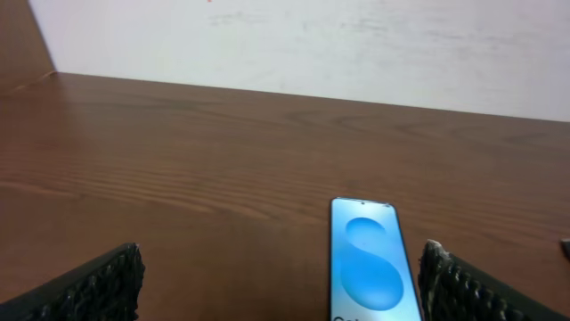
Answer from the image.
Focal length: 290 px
Prompt: How far forward along the approach axis does the phone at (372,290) sit relative to the gripper's fingertips in centimetres?
Response: 10.1

Prompt: Determine whether the phone is positioned to the right of the gripper in the frame. Yes or no?
Response: yes

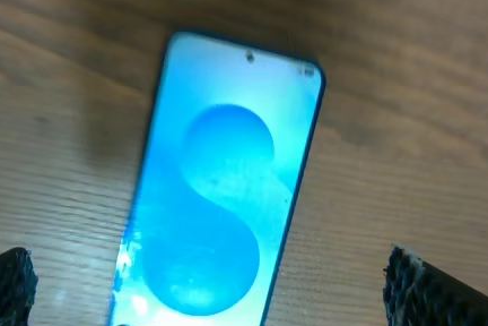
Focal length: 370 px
Prompt: How far forward along the approach axis does the phone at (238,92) sit relative to the gripper's fingertips in centimetres?
Response: 8.8

Prompt: Determine whether the phone is positioned to the right of the gripper in the frame. Yes or no?
Response: yes

